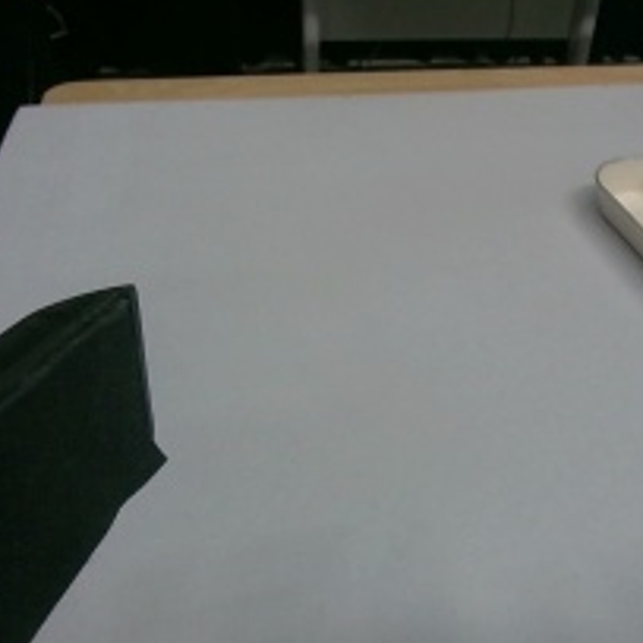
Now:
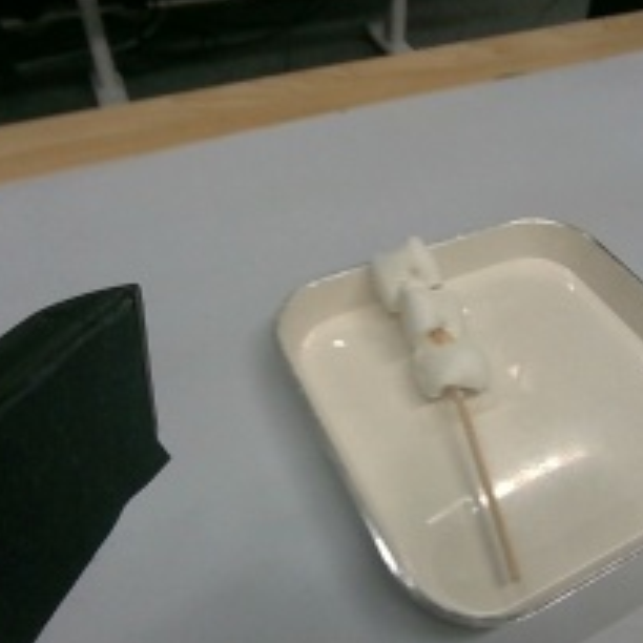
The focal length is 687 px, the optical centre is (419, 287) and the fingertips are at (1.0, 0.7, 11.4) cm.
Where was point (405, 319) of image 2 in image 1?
out of view
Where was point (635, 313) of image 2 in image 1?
out of view
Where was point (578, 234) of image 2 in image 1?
out of view
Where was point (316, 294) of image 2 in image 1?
[619, 170]
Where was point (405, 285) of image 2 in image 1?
out of view
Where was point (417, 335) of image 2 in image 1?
out of view
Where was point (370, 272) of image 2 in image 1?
out of view
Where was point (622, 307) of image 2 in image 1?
out of view
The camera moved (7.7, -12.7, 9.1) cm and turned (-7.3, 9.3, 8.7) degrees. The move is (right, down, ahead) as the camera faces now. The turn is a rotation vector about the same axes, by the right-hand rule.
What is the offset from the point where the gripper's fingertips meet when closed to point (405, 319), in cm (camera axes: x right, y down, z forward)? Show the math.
In image 1: out of view, so can't triangulate
Depth: about 28.4 cm
Right of the camera = (x - centre x) * depth / focal length = (405 - 419) * 28.4 / 687 = -0.6 cm
Down from the camera = (y - centre y) * depth / focal length = (319 - 287) * 28.4 / 687 = 1.3 cm
Offset = (right, down, depth) - fingertips = (-0.6, 1.3, 28.4) - (1.0, 0.7, 11.4) = (-1.6, 0.6, 17.0) cm
Between the fingers? no
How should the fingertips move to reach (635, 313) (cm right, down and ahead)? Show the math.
In image 1: out of view, so can't triangulate
Depth: about 29.1 cm
Right of the camera = (x - centre x) * depth / focal length = (635 - 419) * 29.1 / 687 = 9.1 cm
Down from the camera = (y - centre y) * depth / focal length = (313 - 287) * 29.1 / 687 = 1.1 cm
Offset = (right, down, depth) - fingertips = (9.1, 1.1, 29.1) - (1.0, 0.7, 11.4) = (8.1, 0.4, 17.7) cm
Between the fingers? no
